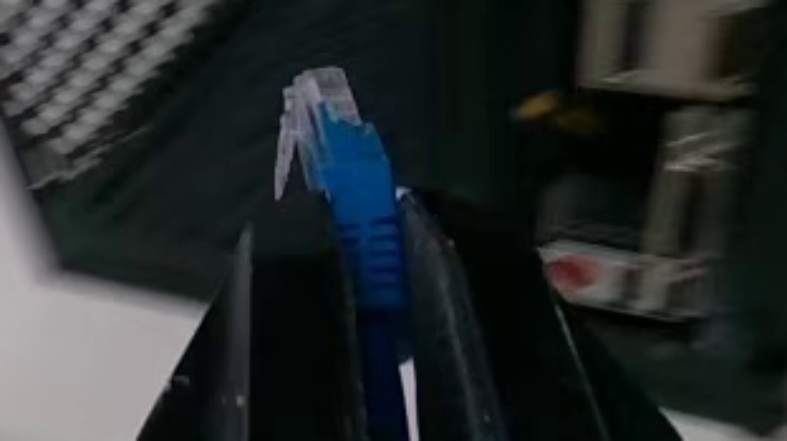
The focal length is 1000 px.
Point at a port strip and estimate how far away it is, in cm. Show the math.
Position in the image: (677, 8)
Edge pixels: (579, 33), (753, 45)
Apparent span = √((753 - 579)² + (45 - 33)²) = 174 px
Real span ≈ 2.8 cm
Distance from the camera = focal length · real span / apparent span = 1000 · 2.8 / 174 = 16.1 cm
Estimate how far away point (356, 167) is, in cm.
9.8
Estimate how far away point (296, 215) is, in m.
0.084
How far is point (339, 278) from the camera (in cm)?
7.5
